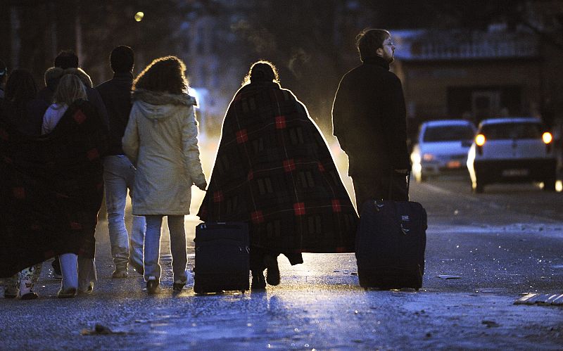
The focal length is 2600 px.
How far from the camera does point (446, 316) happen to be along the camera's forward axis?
1519 centimetres

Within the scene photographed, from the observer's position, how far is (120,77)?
2112cm

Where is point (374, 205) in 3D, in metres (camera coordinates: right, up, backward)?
(0.64, -0.21, -17.91)

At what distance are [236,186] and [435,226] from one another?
53.4 feet

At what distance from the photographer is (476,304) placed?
16.5 metres

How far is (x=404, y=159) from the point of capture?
61.3ft

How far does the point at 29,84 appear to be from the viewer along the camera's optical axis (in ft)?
65.2

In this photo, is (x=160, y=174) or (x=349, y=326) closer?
(x=349, y=326)

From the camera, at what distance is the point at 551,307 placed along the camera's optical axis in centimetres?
1631

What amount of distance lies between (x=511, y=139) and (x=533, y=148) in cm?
48

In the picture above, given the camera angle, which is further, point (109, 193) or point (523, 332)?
point (109, 193)

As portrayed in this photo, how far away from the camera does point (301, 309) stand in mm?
15773

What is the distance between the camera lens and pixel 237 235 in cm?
1744

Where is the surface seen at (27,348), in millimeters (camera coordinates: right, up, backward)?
(-1325, -902, -13555)

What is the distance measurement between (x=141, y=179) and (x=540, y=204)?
26.7m

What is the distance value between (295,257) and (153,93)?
155 cm

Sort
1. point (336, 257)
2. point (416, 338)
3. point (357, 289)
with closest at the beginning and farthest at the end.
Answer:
point (416, 338), point (357, 289), point (336, 257)

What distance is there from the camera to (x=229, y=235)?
1745 cm

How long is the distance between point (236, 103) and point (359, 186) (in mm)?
1254

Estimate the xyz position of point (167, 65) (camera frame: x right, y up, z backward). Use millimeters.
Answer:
(-815, 782, -18547)

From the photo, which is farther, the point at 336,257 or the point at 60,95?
the point at 336,257

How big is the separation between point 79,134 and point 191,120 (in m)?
0.94

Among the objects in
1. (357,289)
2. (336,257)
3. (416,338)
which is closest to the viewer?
(416,338)
